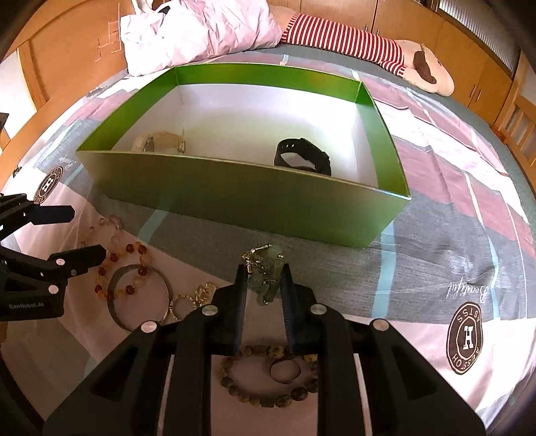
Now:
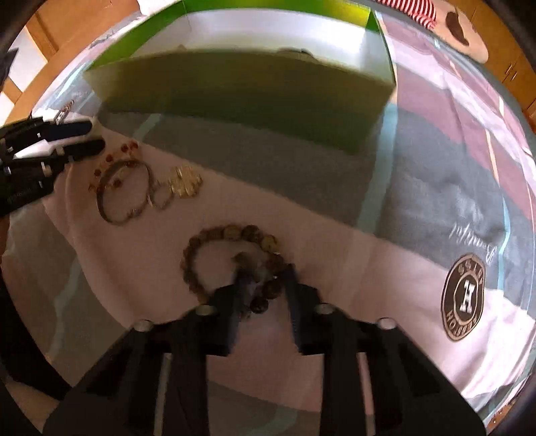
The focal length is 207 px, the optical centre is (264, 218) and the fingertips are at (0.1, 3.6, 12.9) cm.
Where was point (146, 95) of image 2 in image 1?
[150, 191]
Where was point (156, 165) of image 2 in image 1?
[171, 274]
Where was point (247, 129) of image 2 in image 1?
[260, 236]
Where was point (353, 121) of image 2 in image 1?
[365, 228]
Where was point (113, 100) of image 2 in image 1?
[107, 184]
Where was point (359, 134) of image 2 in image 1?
[370, 237]
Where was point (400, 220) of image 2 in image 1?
[406, 299]
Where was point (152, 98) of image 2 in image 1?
[154, 194]
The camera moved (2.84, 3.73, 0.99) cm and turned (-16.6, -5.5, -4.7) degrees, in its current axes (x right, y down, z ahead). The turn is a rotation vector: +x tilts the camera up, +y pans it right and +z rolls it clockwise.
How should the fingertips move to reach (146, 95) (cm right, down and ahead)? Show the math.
Same point in image 1: (150, 191)
Lens distortion: too large to triangulate
Depth by eye: about 13.6 cm
Right of the camera: about -10.4 cm
Down from the camera: about -10.8 cm
Offset = (right, down, depth) - fingertips = (-10.4, -10.8, 13.6) - (0.1, 3.6, 12.9) = (-10.5, -14.4, 0.7) cm
Between the fingers? no
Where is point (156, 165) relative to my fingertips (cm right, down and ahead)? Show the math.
Same point in image 1: (171, 274)
Lens distortion: too large to triangulate
Depth by eye: about 14.5 cm
Right of the camera: about -8.6 cm
Down from the camera: about -4.2 cm
Offset = (right, down, depth) - fingertips = (-8.6, -4.2, 14.5) - (0.1, 3.6, 12.9) = (-8.7, -7.8, 1.6) cm
Between the fingers? no
